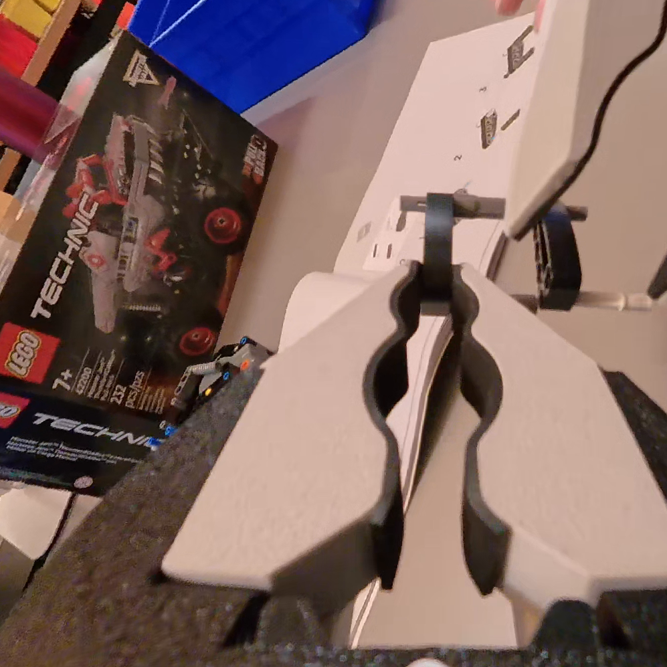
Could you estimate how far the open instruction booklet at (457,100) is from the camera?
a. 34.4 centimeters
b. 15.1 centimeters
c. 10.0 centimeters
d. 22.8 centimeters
a. 34.4 centimeters
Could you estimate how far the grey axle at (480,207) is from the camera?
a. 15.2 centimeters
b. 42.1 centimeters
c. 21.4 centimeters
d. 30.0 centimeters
a. 15.2 centimeters
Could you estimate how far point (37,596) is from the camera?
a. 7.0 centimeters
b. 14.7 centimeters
a. 7.0 centimeters
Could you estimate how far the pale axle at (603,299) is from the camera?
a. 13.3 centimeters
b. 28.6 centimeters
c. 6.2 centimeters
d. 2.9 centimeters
a. 13.3 centimeters
